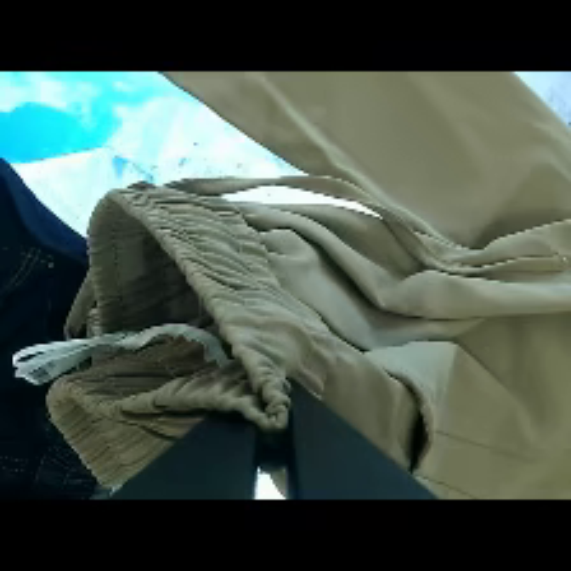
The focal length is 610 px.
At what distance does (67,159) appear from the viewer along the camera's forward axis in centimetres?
47.7

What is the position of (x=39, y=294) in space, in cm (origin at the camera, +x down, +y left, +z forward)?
(-0.1, 15.7, 42.5)

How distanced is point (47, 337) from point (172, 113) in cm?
20.4

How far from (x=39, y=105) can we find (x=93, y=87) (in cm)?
4.4

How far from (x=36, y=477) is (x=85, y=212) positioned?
0.20m

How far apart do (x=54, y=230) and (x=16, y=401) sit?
120 mm

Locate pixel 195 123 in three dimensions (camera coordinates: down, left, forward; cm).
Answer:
(-13.9, 5.8, 49.2)

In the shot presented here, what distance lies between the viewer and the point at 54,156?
47.6 centimetres

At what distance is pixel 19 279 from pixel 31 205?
5.5 centimetres

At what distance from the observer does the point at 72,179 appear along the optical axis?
1.551 feet

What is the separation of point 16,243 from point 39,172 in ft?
0.24

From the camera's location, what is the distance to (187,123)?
0.49 metres

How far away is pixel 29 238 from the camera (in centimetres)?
42.7

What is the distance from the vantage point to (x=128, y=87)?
0.49m

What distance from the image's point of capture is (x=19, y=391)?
0.41 m

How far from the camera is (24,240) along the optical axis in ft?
1.41

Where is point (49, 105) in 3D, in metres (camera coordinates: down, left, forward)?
(-0.151, 0.172, 0.487)

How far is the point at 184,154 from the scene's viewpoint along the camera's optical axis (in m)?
0.48
